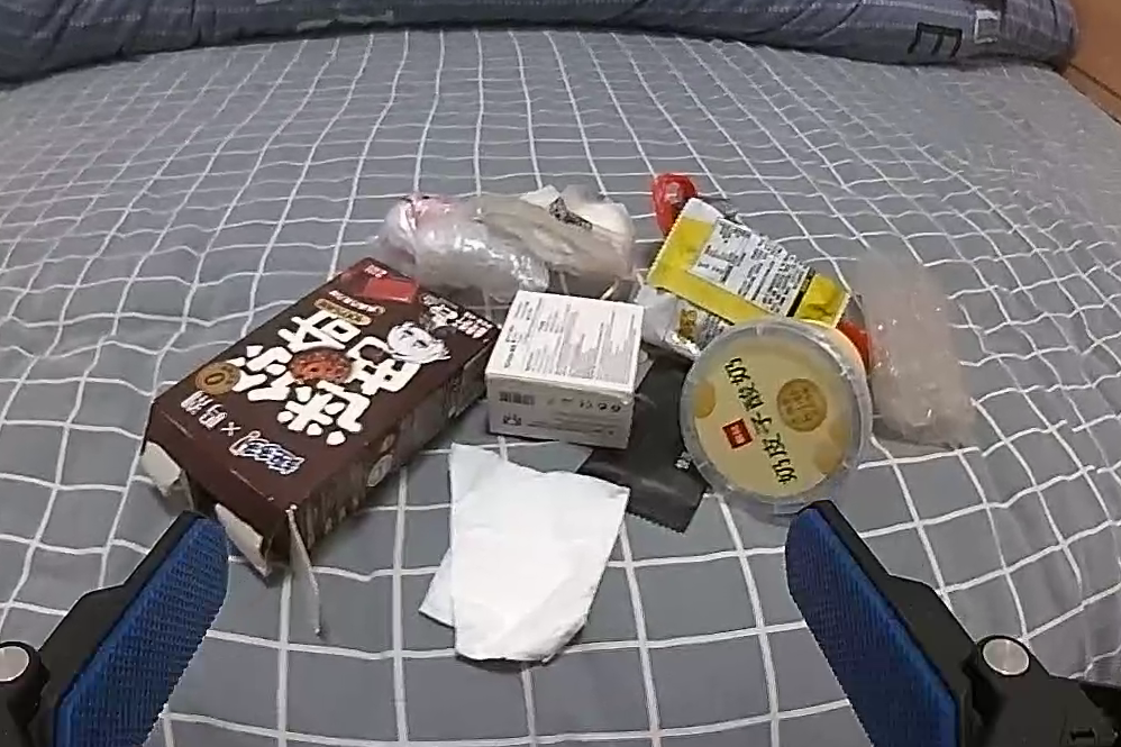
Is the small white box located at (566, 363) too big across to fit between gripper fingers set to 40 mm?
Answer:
yes
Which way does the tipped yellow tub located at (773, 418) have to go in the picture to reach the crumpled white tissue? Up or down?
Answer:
down
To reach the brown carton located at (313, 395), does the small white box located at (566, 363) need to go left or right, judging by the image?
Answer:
left
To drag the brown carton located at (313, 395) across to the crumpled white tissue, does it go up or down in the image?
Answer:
down
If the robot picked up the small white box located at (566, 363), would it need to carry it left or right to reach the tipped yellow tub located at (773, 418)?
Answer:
right
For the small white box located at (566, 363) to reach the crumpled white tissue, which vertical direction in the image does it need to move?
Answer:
down
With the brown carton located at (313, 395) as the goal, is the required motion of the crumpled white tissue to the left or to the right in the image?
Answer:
left
